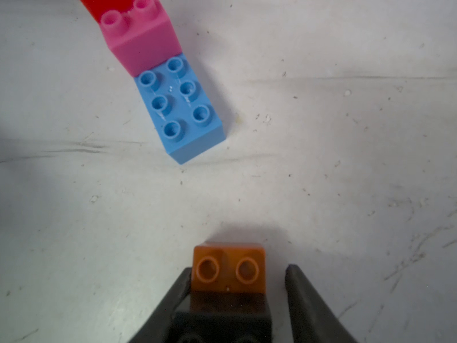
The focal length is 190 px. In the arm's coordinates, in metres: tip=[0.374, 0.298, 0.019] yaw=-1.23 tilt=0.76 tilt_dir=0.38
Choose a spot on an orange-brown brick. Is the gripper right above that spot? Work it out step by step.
Orange-brown brick: at (229, 267)
Going straight down, the gripper lands at: (240, 277)
Gap right in the image ~ -0.004 m
Gap up in the image ~ 0.007 m
Image right, in the arm's axes = (cos(yaw), sin(yaw)) = (cos(-1.23), sin(-1.23)) = (0.334, -0.942)
Image up, in the arm's axes = (-sin(yaw), cos(yaw)) = (0.942, 0.334)
Move = gap right * image right + gap up * image up = -0.004 * (0.334, -0.942) + 0.007 * (0.942, 0.334) = (0.005, 0.006) m
New position = tip + move = (0.374, 0.298) + (0.005, 0.006) = (0.379, 0.304) m
Length of the move = sqrt(0.005**2 + 0.006**2) = 0.008 m
Lined up (within 0.02 m)? 0.008 < 0.02, so yes
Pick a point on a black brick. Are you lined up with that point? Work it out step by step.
Black brick: at (223, 323)
Going straight down, the gripper lands at: (240, 277)
Gap right in the image ~ -0.005 m
Gap up in the image ~ -0.007 m
Image right, in the arm's axes = (cos(yaw), sin(yaw)) = (cos(-1.23), sin(-1.23)) = (0.334, -0.942)
Image up, in the arm's axes = (-sin(yaw), cos(yaw)) = (0.942, 0.334)
Move = gap right * image right + gap up * image up = -0.005 * (0.334, -0.942) + (-0.007) * (0.942, 0.334) = (-0.008, 0.002) m
New position = tip + move = (0.374, 0.298) + (-0.008, 0.002) = (0.366, 0.300) m
Length of the move = sqrt((-0.008)**2 + 0.002**2) = 0.008 m
Lined up (within 0.02 m)? 0.008 < 0.02, so yes
